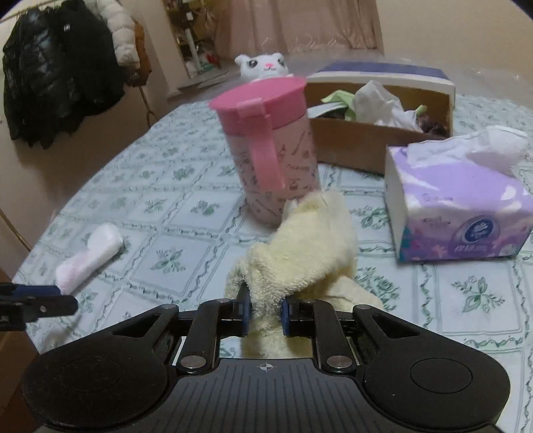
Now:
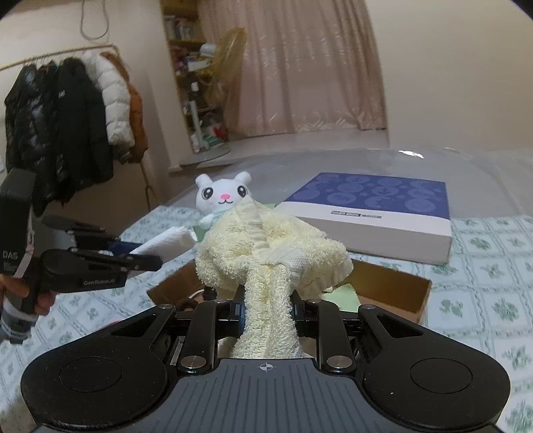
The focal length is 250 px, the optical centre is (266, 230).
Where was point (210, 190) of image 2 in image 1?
[254, 61]
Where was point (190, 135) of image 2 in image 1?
[184, 63]
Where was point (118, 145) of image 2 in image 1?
[127, 65]
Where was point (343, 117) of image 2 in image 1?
[335, 38]
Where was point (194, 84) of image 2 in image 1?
[188, 14]
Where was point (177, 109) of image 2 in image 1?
[172, 39]
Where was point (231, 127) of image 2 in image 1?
[222, 54]
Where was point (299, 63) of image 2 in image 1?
out of view
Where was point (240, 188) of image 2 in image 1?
[279, 60]
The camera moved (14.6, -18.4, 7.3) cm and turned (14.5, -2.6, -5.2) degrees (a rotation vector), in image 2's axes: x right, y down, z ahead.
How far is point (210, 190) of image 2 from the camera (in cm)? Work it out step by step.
Same point in image 1: (254, 61)
Lens distortion: too large to triangulate
Depth ≈ 51.4 cm
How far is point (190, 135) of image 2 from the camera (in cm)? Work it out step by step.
Same point in image 1: (184, 63)
Lens distortion: too large to triangulate
Depth ≈ 183.4 cm
